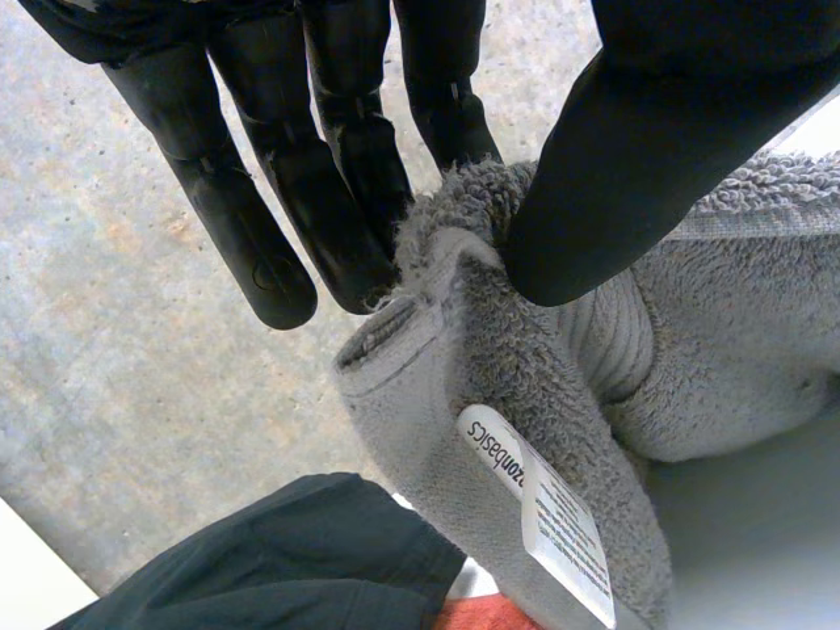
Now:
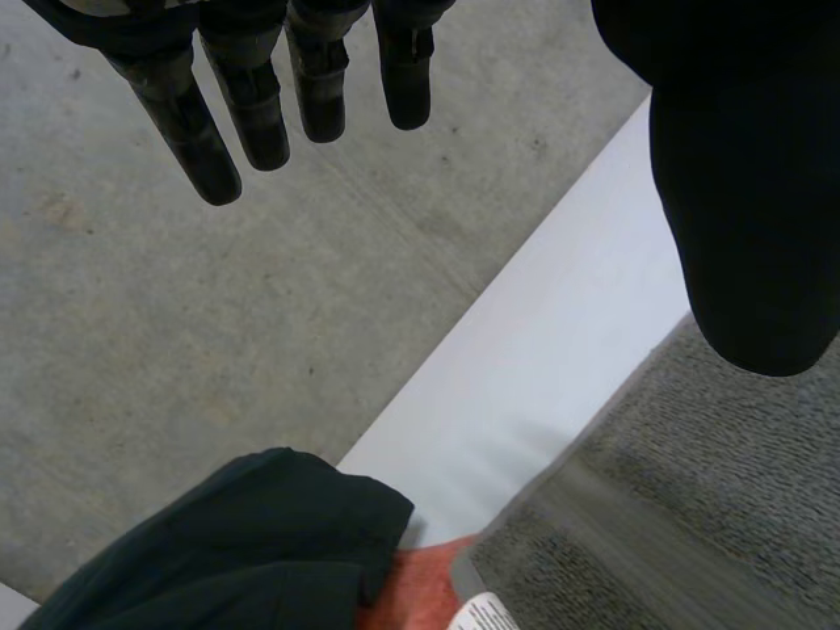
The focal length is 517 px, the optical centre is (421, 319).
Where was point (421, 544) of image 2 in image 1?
[470, 593]
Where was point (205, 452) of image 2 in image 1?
[262, 468]
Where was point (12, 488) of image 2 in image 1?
[88, 471]
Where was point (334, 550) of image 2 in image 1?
[393, 580]
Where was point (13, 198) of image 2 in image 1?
[143, 211]
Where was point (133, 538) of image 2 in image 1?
[220, 531]
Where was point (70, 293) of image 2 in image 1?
[172, 300]
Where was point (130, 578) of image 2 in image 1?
[215, 567]
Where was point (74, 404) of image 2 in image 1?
[155, 403]
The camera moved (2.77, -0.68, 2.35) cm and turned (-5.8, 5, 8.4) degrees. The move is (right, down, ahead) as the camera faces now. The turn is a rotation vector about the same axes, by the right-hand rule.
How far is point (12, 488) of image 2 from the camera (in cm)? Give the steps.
In image 1: (88, 471)
Lens distortion: small
Without the rotation = (88, 471) rotated by (5.8, -5, -8.4) degrees = (55, 474)
Shift in x = 55 - 12 = 43 px
Pixels from centre = 55 - 421 = -366 px
Depth = (focal length * move right - pixels from centre * move ahead) / shift = (517 * 2.77 - (-366) * 2.35) / 43 = (1432.09 - (-860.1)) / 43 = 2292.19 / 43 = 53.3 cm
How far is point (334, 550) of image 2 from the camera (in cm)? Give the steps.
In image 1: (393, 580)
Lens distortion: small
Without the rotation = (393, 580) rotated by (5.8, -5, -8.4) degrees = (383, 523)
Shift in x = 383 - 334 = 49 px
Pixels from centre = 383 - 421 = -38 px
Depth = (focal length * move right - pixels from centre * move ahead) / shift = (517 * 2.77 - (-38) * 2.35) / 49 = (1432.09 - (-89.3)) / 49 = 1521.39 / 49 = 31.0 cm
